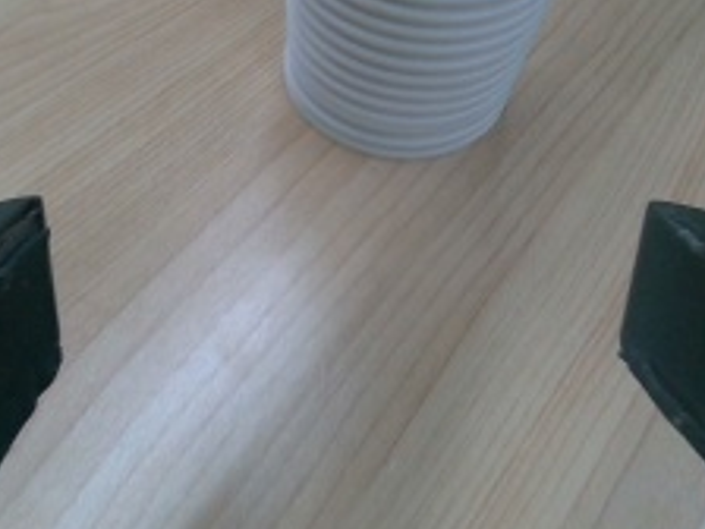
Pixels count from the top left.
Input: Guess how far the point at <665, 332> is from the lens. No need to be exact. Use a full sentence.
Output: The point at <665, 332> lies at roughly 94 mm from the camera.
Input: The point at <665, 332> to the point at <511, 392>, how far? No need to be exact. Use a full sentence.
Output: Measured in 3D, the distance from the point at <665, 332> to the point at <511, 392> is 84 mm.
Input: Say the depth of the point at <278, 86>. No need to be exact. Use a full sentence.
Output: The point at <278, 86> sits 218 mm from the camera.
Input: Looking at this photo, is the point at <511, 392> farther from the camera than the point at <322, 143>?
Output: no
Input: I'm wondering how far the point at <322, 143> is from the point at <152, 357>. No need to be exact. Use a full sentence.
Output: The vector from the point at <152, 357> to the point at <322, 143> has a length of 82 mm.
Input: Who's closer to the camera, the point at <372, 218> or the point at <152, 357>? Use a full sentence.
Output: Looking at the point at <372, 218> and the point at <152, 357>, what sits nearer the lens is the point at <152, 357>.
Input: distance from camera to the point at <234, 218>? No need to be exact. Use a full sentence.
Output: The distance from the camera to the point at <234, 218> is 190 mm.
